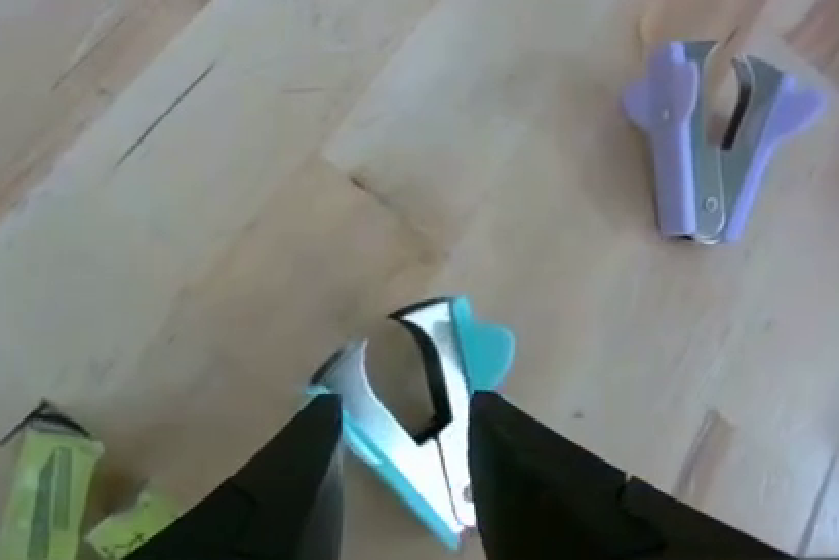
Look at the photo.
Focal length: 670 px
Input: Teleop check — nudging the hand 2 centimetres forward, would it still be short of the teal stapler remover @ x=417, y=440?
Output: Yes.
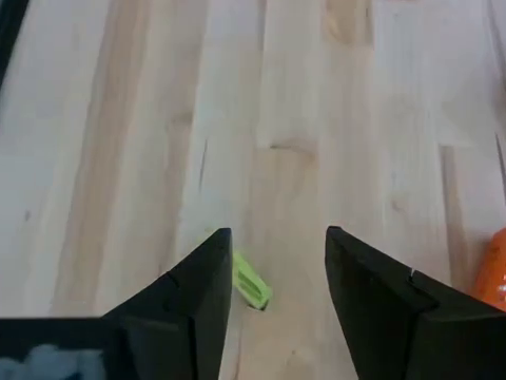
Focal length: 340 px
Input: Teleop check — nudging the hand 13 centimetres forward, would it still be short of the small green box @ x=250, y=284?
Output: No.
